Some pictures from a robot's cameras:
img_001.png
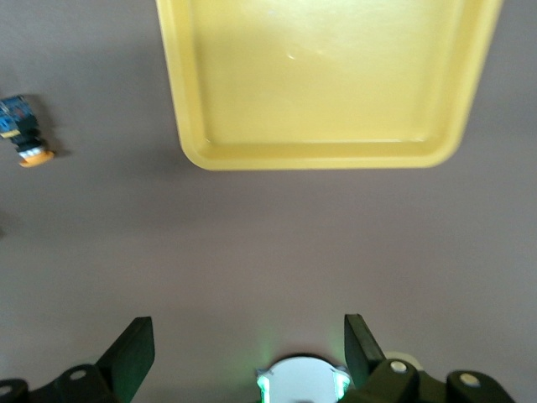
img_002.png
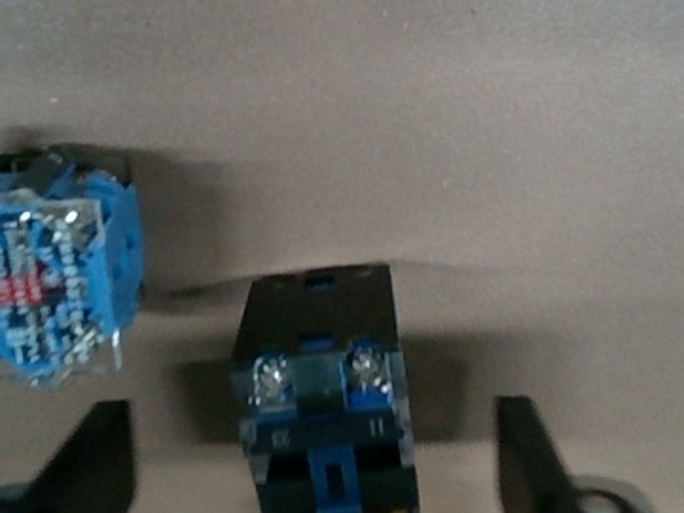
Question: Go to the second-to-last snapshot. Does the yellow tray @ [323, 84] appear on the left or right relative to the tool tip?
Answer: right

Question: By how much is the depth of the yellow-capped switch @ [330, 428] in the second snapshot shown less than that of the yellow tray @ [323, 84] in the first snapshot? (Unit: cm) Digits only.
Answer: 25.0

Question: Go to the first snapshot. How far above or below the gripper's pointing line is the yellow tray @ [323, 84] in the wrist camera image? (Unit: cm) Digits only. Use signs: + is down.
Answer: -17.2

